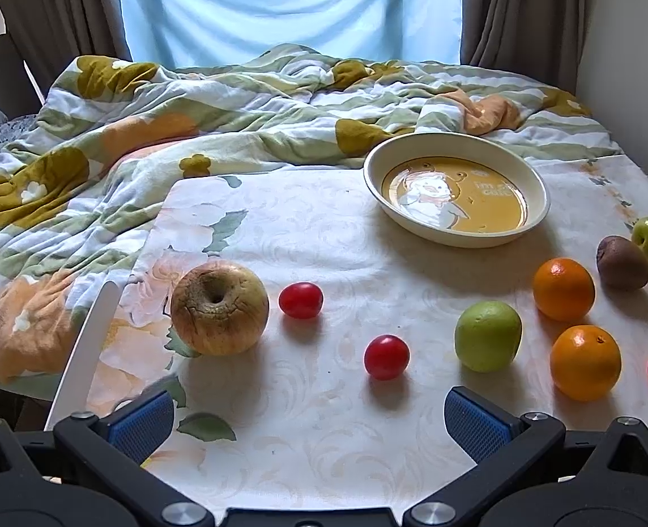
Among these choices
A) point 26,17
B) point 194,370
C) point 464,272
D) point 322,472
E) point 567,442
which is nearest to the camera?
point 567,442

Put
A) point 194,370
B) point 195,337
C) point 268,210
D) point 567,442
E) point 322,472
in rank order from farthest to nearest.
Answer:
point 268,210 > point 194,370 > point 195,337 > point 322,472 > point 567,442

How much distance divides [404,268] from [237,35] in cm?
144.7

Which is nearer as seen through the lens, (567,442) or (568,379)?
(567,442)

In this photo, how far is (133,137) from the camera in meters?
0.893

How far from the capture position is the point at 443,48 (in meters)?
1.496

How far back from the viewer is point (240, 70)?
4.047 feet

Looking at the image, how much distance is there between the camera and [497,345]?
10.52 inches

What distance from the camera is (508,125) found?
3.163 ft

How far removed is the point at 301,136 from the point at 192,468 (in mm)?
730

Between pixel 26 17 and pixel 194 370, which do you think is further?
pixel 26 17

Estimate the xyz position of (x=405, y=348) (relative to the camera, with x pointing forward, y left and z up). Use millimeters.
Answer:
(287, -57, -58)

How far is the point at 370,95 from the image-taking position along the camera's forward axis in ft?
3.611

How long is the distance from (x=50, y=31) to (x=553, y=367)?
173.7cm

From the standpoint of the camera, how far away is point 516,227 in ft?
1.295

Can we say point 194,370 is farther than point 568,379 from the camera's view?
Yes

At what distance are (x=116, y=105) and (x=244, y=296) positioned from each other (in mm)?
957

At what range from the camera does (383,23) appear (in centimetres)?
142.6

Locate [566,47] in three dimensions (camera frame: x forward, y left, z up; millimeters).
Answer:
(1207, -878, 797)

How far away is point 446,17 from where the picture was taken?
1.405 metres

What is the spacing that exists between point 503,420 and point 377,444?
17.6 centimetres

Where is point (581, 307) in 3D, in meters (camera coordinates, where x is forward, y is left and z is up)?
(0.299, -0.211, -0.032)

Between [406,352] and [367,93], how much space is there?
0.977 metres
